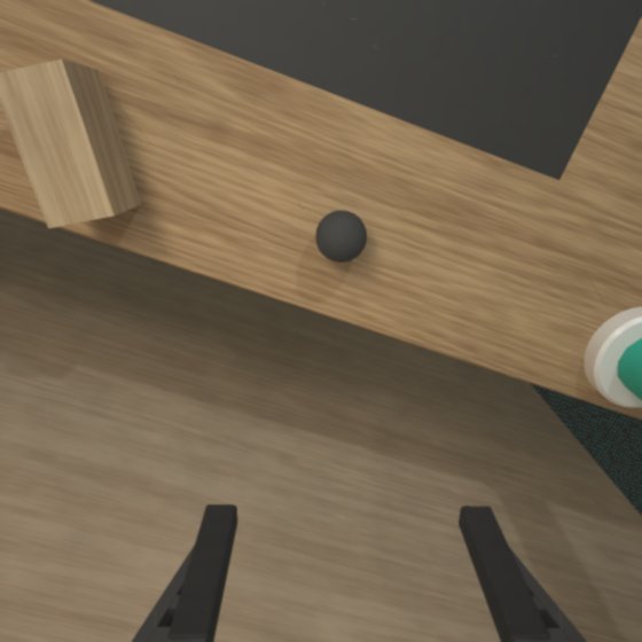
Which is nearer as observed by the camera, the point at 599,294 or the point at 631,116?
the point at 631,116

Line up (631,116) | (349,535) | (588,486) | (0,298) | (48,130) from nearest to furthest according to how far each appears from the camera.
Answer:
1. (48,130)
2. (631,116)
3. (349,535)
4. (0,298)
5. (588,486)

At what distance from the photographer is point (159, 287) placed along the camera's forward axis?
34.60 inches

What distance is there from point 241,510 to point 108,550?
12.3cm

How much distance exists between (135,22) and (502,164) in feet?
0.939

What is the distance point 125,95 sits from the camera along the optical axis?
0.359 meters

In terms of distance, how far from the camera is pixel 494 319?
0.424 metres

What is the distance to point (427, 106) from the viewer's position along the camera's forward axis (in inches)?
14.26

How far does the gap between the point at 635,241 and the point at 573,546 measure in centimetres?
39.5

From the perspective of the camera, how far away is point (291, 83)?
356 mm

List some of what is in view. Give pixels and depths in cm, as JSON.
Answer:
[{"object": "ball", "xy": [341, 236], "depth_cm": 35.8}, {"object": "block", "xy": [68, 141], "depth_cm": 31.9}]

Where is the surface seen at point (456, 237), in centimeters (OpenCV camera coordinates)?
(11.1, -6.8, 39.8)

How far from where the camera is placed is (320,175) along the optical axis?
14.96 inches

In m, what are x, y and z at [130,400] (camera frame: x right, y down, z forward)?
(-0.217, 0.091, 0.556)

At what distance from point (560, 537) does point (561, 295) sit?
35.5 centimetres

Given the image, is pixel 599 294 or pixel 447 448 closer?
pixel 599 294

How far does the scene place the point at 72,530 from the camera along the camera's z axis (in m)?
0.385

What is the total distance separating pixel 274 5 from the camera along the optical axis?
0.338 meters
